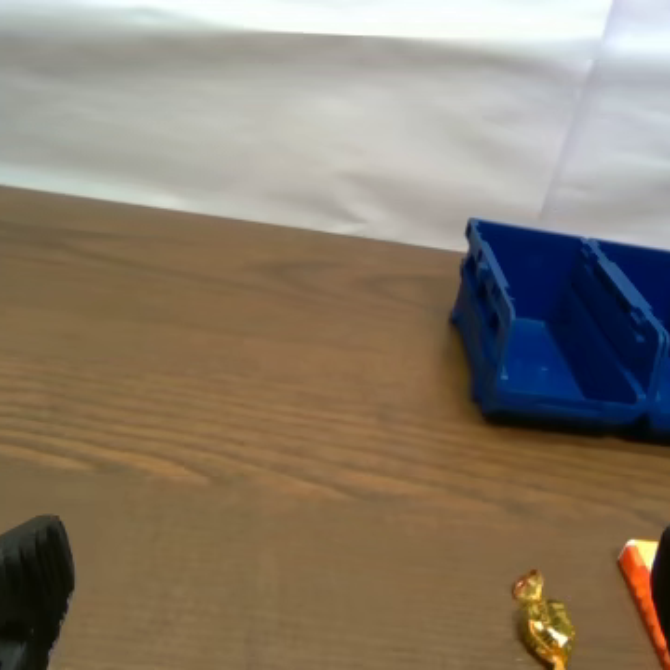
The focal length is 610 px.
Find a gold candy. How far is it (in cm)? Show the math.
Pixel: (546, 629)
Edge pixels: (521, 632), (565, 611)
Apparent span = sqrt((565 - 521)**2 + (632 - 611)**2) = 49 px
True span ~ 2.2 cm
Distance = focal length * true span / apparent span = 610 * 2.2 / 49 = 27.4 cm
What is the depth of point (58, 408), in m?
0.348
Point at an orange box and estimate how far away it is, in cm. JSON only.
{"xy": [637, 555], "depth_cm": 31.7}
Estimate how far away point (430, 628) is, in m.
0.270
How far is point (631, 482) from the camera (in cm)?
37.2
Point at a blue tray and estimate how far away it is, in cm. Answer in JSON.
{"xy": [629, 350], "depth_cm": 38.1}
